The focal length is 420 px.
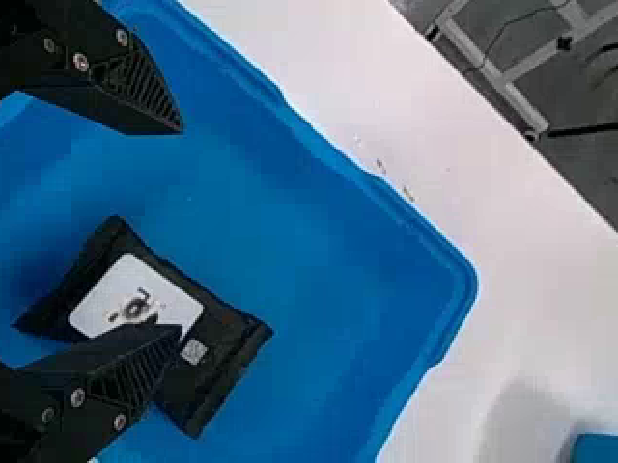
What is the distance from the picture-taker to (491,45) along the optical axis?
136.4 cm

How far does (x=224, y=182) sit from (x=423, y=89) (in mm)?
217

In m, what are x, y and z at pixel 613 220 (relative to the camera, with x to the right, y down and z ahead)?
(1.119, -0.039, 1.478)

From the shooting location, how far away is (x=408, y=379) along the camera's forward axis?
292 millimetres

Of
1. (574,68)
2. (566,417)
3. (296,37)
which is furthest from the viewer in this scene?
(574,68)

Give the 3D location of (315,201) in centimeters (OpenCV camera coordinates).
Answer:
(0.6, -2.4, 33.6)

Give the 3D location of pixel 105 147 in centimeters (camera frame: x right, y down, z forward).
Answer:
(-14.8, -6.1, 30.9)

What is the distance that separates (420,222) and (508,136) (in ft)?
0.681

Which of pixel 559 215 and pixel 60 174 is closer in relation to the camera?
pixel 60 174

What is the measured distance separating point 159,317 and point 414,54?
13.02 inches

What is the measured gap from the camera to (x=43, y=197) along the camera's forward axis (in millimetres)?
295

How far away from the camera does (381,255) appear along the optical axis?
13.70 inches

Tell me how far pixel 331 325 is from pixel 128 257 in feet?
0.539

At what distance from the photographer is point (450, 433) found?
375 millimetres

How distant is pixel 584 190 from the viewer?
145.0cm

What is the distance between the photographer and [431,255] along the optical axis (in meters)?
0.308

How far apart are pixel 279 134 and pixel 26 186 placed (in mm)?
174

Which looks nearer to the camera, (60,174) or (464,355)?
(60,174)

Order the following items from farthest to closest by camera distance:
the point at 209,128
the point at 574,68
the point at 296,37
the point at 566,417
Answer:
the point at 574,68 > the point at 566,417 > the point at 296,37 > the point at 209,128

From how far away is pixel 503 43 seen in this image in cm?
141.8

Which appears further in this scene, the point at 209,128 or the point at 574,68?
the point at 574,68

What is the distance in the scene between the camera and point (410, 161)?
1.284ft

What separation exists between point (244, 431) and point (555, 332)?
0.326 meters
